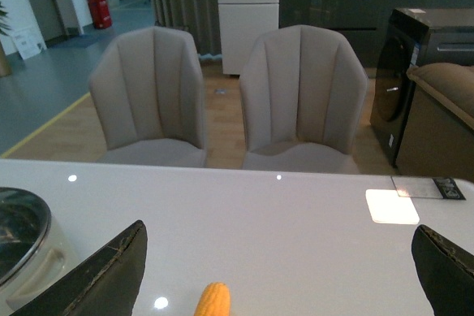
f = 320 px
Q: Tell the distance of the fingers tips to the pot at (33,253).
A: Around 15.4 in.
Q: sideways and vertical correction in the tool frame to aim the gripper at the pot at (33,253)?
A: Left by 10.4 in / down by 8.3 in.
